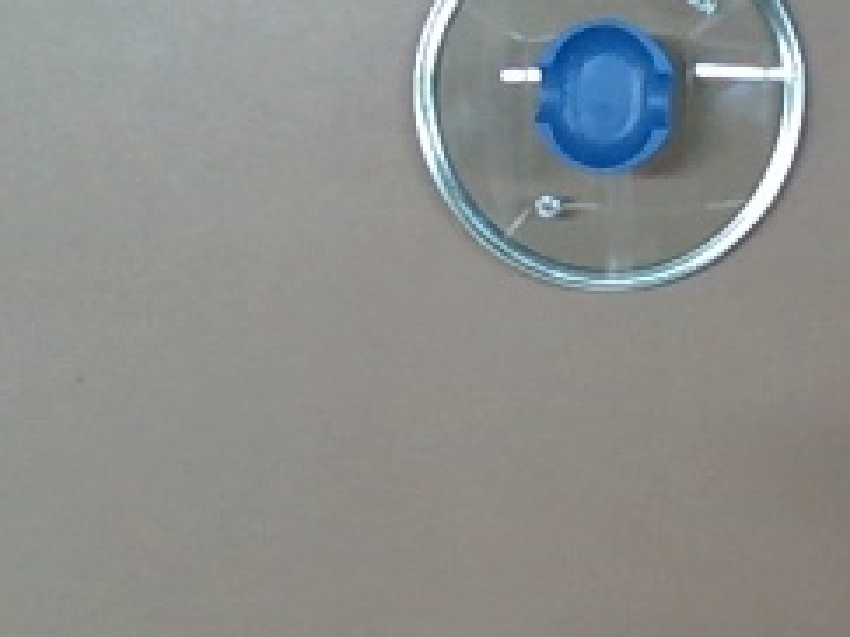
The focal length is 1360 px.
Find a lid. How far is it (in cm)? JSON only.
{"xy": [613, 99], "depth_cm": 54.6}
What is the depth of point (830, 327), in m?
0.624
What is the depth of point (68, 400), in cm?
64.6
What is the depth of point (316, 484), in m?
0.649
